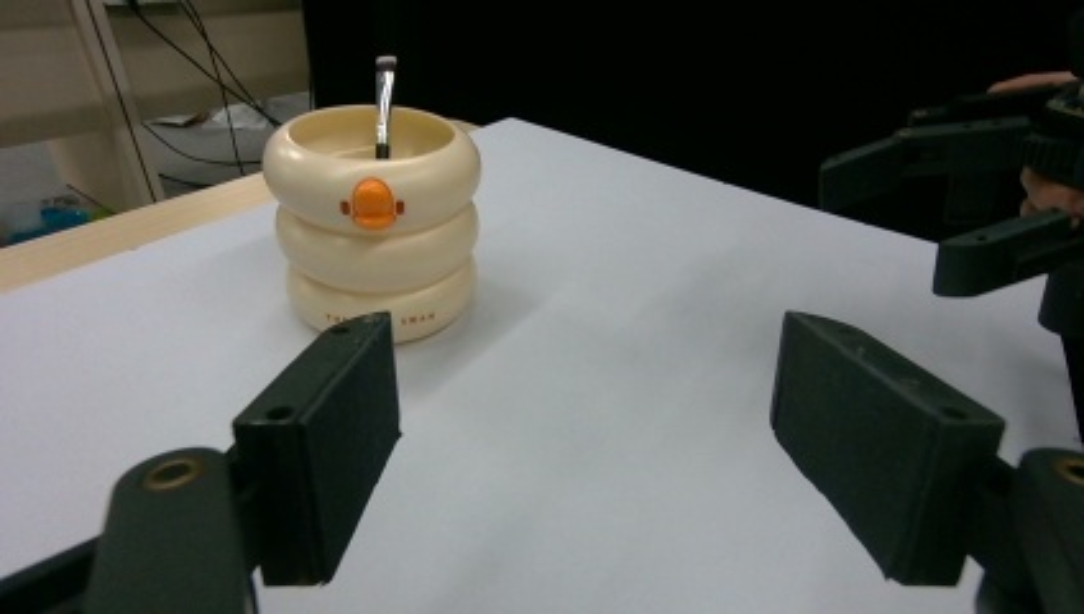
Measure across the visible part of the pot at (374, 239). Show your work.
True span ≈ 9.6 cm
Edge pixels: (277, 223), (476, 223)
Span in the image = 476 − 277 = 199 px
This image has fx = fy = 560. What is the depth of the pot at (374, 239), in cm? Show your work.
Distance = focal length × true span ÷ span in the image = 560 × 9.6 ÷ 199 = 27.0 cm
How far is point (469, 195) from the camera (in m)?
0.272
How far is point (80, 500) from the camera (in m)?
0.204
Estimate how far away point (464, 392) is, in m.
0.272
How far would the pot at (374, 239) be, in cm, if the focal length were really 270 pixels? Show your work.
Distance = focal length × true span ÷ span in the image = 270 × 9.6 ÷ 199 = 13.0 cm
